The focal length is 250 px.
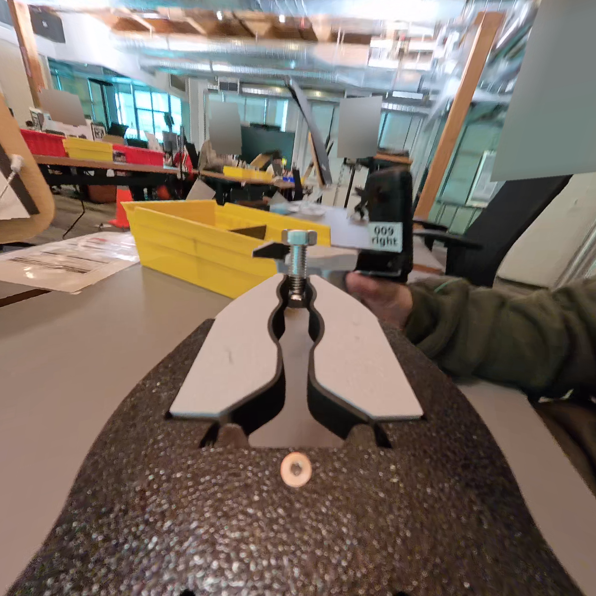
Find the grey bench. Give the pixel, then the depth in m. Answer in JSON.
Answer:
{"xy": [80, 338], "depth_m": 0.255}

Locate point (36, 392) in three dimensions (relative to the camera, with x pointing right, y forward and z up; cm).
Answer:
(-20.5, 19.6, -7.4)

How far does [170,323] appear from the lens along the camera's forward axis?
30.3 centimetres

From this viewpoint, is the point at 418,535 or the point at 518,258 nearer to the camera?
the point at 418,535

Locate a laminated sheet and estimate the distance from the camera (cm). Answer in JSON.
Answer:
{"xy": [64, 258], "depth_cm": 41.5}

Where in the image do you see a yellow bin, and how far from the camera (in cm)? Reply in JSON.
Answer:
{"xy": [206, 238], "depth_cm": 34.3}

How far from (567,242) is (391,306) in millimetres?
4285

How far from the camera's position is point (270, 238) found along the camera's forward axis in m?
0.529

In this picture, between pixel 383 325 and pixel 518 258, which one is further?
pixel 518 258

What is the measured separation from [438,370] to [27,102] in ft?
25.661

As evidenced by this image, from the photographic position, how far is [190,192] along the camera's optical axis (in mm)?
3191

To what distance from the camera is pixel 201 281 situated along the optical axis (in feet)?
1.272

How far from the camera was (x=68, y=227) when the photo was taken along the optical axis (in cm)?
270.3

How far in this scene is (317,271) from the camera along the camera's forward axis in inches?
8.27

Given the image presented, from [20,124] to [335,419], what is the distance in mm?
7481

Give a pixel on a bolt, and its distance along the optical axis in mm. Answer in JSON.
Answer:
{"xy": [297, 258], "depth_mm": 126}

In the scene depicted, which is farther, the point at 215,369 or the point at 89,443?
the point at 89,443

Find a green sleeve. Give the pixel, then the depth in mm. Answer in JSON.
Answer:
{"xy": [499, 329], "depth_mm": 290}

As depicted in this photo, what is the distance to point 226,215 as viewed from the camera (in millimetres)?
558

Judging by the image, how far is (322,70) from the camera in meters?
4.915

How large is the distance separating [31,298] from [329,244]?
1.430 feet

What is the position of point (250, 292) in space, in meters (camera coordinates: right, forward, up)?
(-0.021, 0.109, 0.002)
